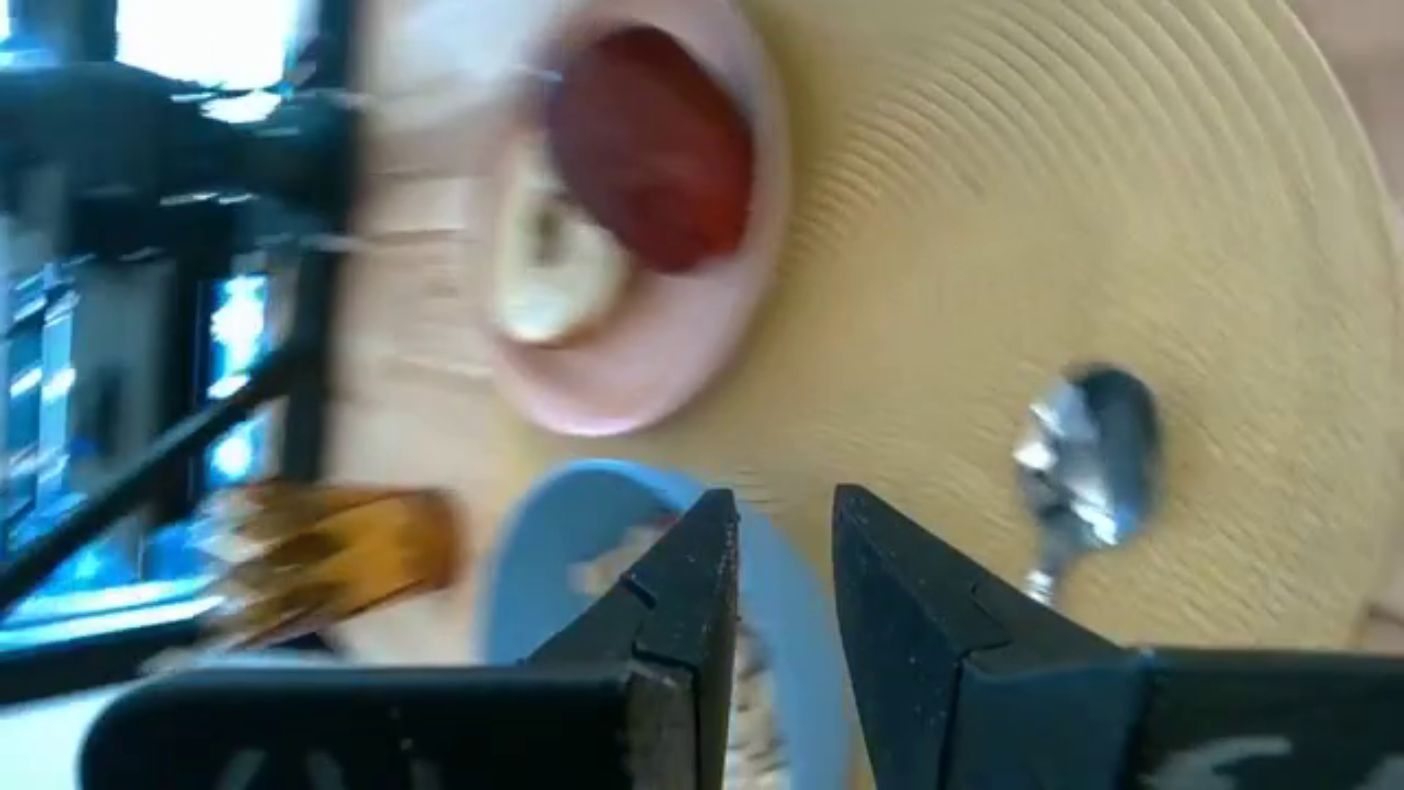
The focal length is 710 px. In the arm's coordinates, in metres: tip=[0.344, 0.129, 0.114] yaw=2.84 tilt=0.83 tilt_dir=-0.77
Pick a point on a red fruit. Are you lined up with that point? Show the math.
Red fruit: at (646, 123)
Spot straight below the gripper: (1060, 461)
Offset right in the picture ≈ -0.109 m
Offset up in the picture ≈ 0.105 m
Picture right, in the arm's axes = (cos(yaw), sin(yaw)) = (cos(2.84), sin(2.84)) = (-0.955, 0.297)
Picture up, in the arm's axes = (-sin(yaw), cos(yaw)) = (-0.297, -0.955)
Move = offset right × picture right + offset up × picture up = -0.109 × (-0.955, 0.297) + 0.105 × (-0.297, -0.955) = (0.073, -0.133) m
Goal = tip + move = (0.344, 0.129) + (0.073, -0.133) = (0.417, -0.004) m
Distance to move = √(0.073² + (-0.133)²) = 0.152 m
Lined up (within 0.02 m)? 0.152 ≥ 0.02, so no
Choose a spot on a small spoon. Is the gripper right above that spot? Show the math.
Small spoon: at (1089, 448)
Spot straight below the gripper: (1060, 461)
Offset right in the picture ≈ 0.008 m
Offset up in the picture ≈ 0.005 m
Picture right, in the arm's axes = (cos(yaw), sin(yaw)) = (cos(2.84), sin(2.84)) = (-0.955, 0.297)
Picture up, in the arm's axes = (-sin(yaw), cos(yaw)) = (-0.297, -0.955)
Move = offset right × picture right + offset up × picture up = 0.008 × (-0.955, 0.297) + 0.005 × (-0.297, -0.955) = (-0.009, -0.002) m
Goal = tip + move = (0.344, 0.129) + (-0.009, -0.002) = (0.335, 0.127) m
Distance to move = √((-0.009)² + (-0.002)²) = 0.009 m
Lined up (within 0.02 m)? 0.009 < 0.02, so yes
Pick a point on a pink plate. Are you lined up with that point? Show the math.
Pink plate: at (597, 387)
Spot straight below the gripper: (1060, 461)
Offset right in the picture ≈ -0.195 m
Offset up in the picture ≈ 0.020 m
Picture right, in the arm's axes = (cos(yaw), sin(yaw)) = (cos(2.84), sin(2.84)) = (-0.955, 0.297)
Picture up, in the arm's axes = (-sin(yaw), cos(yaw)) = (-0.297, -0.955)
Move = offset right × picture right + offset up × picture up = -0.195 × (-0.955, 0.297) + 0.020 × (-0.297, -0.955) = (0.180, -0.077) m
Goal = tip + move = (0.344, 0.129) + (0.180, -0.077) = (0.524, 0.052) m
Distance to move = √(0.180² + (-0.077)²) = 0.196 m
Lined up (within 0.02 m)? 0.196 ≥ 0.02, so no
